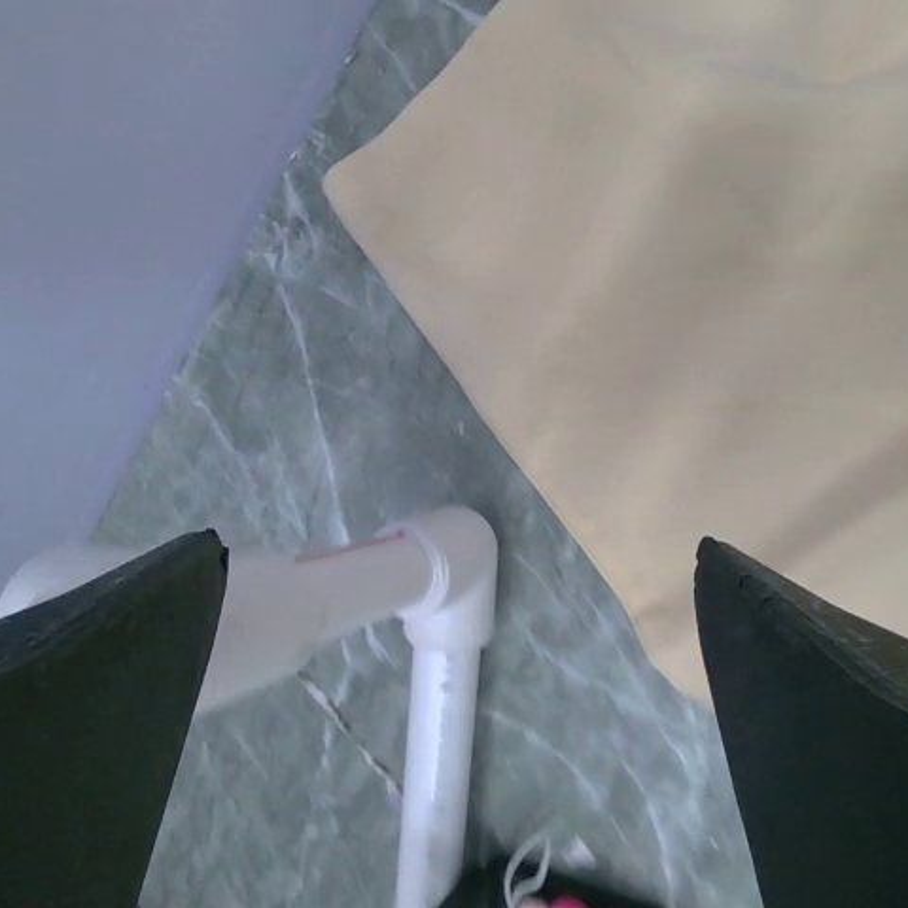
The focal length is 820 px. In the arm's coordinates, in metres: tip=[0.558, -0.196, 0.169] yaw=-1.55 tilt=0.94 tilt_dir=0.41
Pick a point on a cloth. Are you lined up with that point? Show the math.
Cloth: pixel (835, 260)
Where the gripper would land if lowered straight down: (665, 495)
Error right in the image: about 0.052 m
Error up in the image: about 0.075 m
Image right, in the arm's axes = (cos(yaw), sin(yaw)) = (cos(-1.55), sin(-1.55)) = (0.021, -1.000)
Image up, in the arm's axes = (-sin(yaw), cos(yaw)) = (1.000, 0.021)
Move = error right * image right + error up * image up = 0.052 * (0.021, -1.000) + 0.075 * (1.000, 0.021) = (0.076, -0.050) m
Target = tip + move = (0.558, -0.196) + (0.076, -0.050) = (0.634, -0.246) m
Distance to move = sqrt(0.076^2 + (-0.050)^2) = 0.091 m
Lined up (within 0.02 m)? 0.091 >= 0.02, so no
